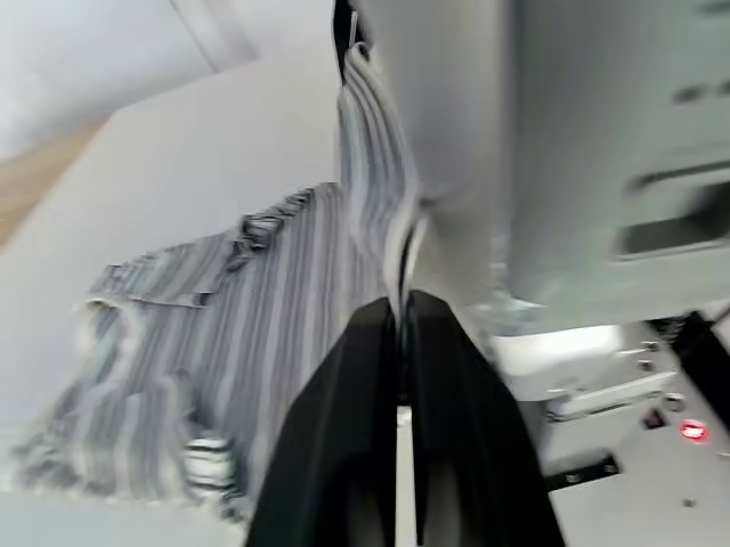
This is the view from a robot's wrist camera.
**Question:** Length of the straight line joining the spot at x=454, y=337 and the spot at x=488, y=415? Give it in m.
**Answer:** Roughly 0.018 m.

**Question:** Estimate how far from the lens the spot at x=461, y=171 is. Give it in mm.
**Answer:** Roughly 99 mm.

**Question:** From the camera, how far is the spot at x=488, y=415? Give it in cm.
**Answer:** Roughly 5.8 cm.

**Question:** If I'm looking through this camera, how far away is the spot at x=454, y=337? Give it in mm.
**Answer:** Roughly 72 mm.

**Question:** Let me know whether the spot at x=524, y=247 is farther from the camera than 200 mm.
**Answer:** No.

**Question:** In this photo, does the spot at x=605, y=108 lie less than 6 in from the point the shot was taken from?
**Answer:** Yes.

